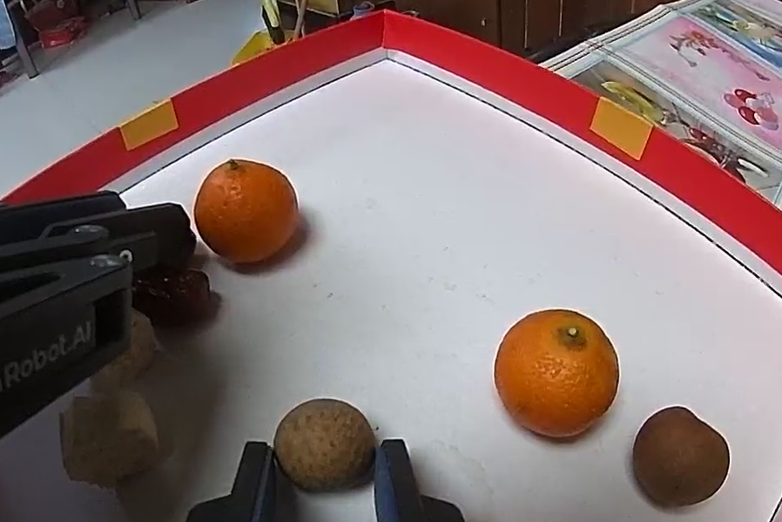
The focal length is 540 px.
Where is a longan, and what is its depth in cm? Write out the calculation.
Pixel: (325, 445)
Edge pixels: (326, 398), (326, 492)
Apparent span = 492 − 398 = 94 px
Real span ≈ 2.2 cm
Depth = focal length × real span ÷ apparent span = 540 × 2.2 ÷ 94 = 12.6 cm
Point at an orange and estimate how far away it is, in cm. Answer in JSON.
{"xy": [556, 371], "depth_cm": 11.2}
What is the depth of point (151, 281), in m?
0.153
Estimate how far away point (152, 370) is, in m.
0.155
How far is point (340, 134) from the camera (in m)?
0.217
